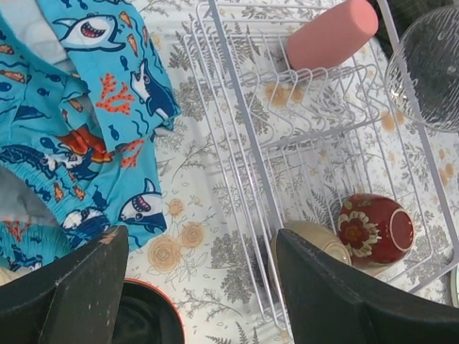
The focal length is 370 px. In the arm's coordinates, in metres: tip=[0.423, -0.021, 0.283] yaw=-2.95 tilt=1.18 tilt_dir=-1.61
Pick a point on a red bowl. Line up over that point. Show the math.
Red bowl: pixel (376, 230)
Spot straight below the gripper: (74, 262)
Offset right in the picture ~ 0.373 m
Offset up in the picture ~ 0.051 m
Picture right, in the arm's axes = (cos(yaw), sin(yaw)) = (cos(-2.95), sin(-2.95)) = (-0.982, -0.190)
Picture up, in the arm's axes = (-sin(yaw), cos(yaw)) = (0.190, -0.982)
Move = offset right * picture right + offset up * picture up = 0.373 * (-0.982, -0.190) + 0.051 * (0.190, -0.982) = (-0.357, -0.121) m
New position = tip + move = (0.423, -0.021) + (-0.357, -0.121) = (0.066, -0.142) m
Distance to move = sqrt((-0.357)**2 + (-0.121)**2) = 0.377 m
Lined up before moving (within 0.02 m)? 0.377 >= 0.02, so no
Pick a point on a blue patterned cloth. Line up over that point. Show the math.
Blue patterned cloth: pixel (64, 116)
Spot straight below the gripper: (74, 262)
Offset right in the picture ~ -0.031 m
Offset up in the picture ~ 0.129 m
Picture right, in the arm's axes = (cos(yaw), sin(yaw)) = (cos(-2.95), sin(-2.95)) = (-0.982, -0.190)
Picture up, in the arm's axes = (-sin(yaw), cos(yaw)) = (0.190, -0.982)
Move = offset right * picture right + offset up * picture up = -0.031 * (-0.982, -0.190) + 0.129 * (0.190, -0.982) = (0.055, -0.121) m
New position = tip + move = (0.423, -0.021) + (0.055, -0.121) = (0.478, -0.142) m
Distance to move = sqrt(0.055**2 + (-0.121)**2) = 0.133 m
Lined up before moving (within 0.02 m)? 0.133 >= 0.02, so no
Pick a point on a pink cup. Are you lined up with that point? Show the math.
Pink cup: pixel (336, 34)
Spot straight below the gripper: (74, 262)
Offset right in the picture ~ 0.276 m
Offset up in the picture ~ 0.292 m
Picture right, in the arm's axes = (cos(yaw), sin(yaw)) = (cos(-2.95), sin(-2.95)) = (-0.982, -0.190)
Picture up, in the arm's axes = (-sin(yaw), cos(yaw)) = (0.190, -0.982)
Move = offset right * picture right + offset up * picture up = 0.276 * (-0.982, -0.190) + 0.292 * (0.190, -0.982) = (-0.216, -0.339) m
New position = tip + move = (0.423, -0.021) + (-0.216, -0.339) = (0.207, -0.360) m
Distance to move = sqrt((-0.216)**2 + (-0.339)**2) = 0.402 m
Lined up (within 0.02 m)? 0.402 >= 0.02, so no
